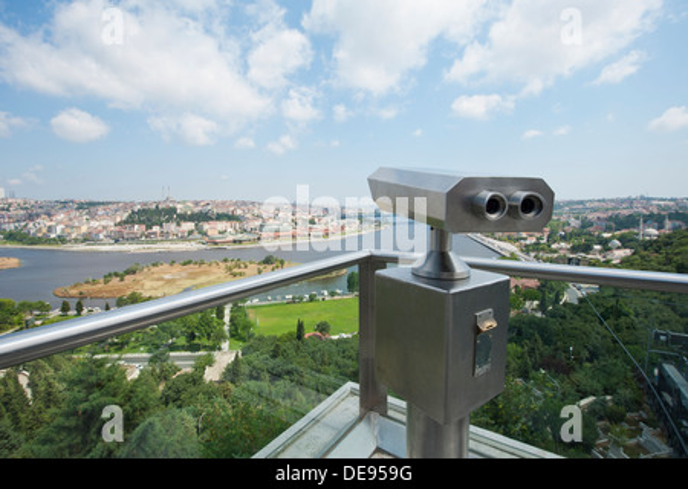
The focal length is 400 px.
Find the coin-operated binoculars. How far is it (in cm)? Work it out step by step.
Location: (448, 300)
Edges: (427, 456), (464, 178)
Apparent span = √((464 - 427)² + (456 - 178)²) = 280 px
Actual span ≈ 82.2 cm
Distance = focal length × actual span / apparent span = 400 × 82.2 / 280 = 117.4 cm
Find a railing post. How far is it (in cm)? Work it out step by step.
Location: (367, 340)
Edges: (366, 260), (370, 410)
Apparent span = √((370 - 366)² + (410 - 260)²) = 150 px
Actual span ≈ 78.7 cm
Distance = focal length × actual span / apparent span = 400 × 78.7 / 150 = 209.9 cm
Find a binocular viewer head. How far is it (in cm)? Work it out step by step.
Location: (464, 200)
Edges: (370, 190), (552, 210)
Apparent span = √((552 - 370)² + (210 - 190)²) = 183 px
Actual span ≈ 46.8 cm
Distance = focal length × actual span / apparent span = 400 × 46.8 / 183 = 102.3 cm
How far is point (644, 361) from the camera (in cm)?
162.0
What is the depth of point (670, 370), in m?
1.589
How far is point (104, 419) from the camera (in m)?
1.273
